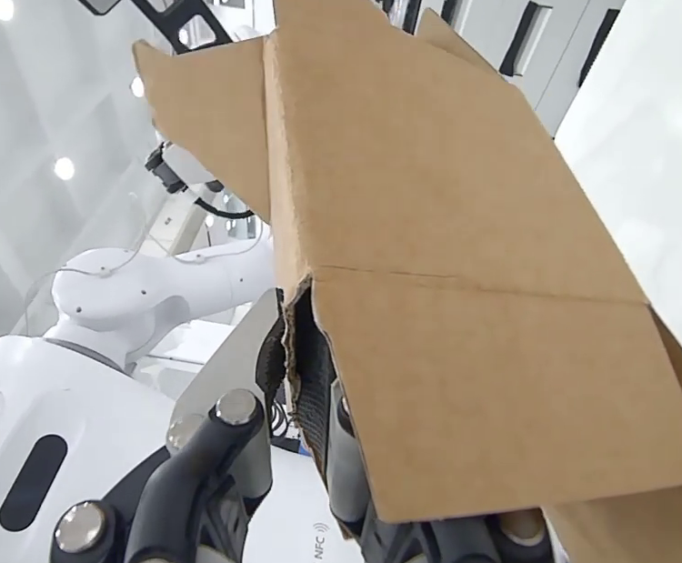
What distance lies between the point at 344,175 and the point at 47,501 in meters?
0.349

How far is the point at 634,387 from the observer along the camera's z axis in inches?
3.17

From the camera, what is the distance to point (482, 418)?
0.072m

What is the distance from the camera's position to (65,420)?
331 mm

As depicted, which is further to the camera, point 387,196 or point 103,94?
point 103,94

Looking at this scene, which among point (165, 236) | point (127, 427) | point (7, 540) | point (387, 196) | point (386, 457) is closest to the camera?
point (386, 457)

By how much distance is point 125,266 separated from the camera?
0.501 m

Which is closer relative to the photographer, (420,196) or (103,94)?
(420,196)

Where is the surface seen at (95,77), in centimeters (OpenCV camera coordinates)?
(-257.6, -211.6, 445.9)

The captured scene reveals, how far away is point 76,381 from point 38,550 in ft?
0.420

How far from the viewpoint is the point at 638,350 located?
0.085m

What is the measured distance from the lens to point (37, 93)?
150.67 inches

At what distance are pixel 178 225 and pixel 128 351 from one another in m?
5.395

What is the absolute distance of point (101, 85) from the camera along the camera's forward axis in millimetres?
4537

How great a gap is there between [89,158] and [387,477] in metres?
5.338

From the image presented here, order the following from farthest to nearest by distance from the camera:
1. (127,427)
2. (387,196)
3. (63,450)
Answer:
(127,427) → (63,450) → (387,196)

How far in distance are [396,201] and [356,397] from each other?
42 millimetres

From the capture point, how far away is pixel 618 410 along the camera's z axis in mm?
77

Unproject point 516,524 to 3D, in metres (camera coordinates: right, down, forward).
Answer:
(0.028, 0.039, 0.068)

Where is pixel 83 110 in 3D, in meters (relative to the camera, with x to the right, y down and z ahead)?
(-2.619, -1.722, 4.322)

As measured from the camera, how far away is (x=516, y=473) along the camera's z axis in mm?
69

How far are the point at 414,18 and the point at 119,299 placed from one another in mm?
638

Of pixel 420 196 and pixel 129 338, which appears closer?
pixel 420 196
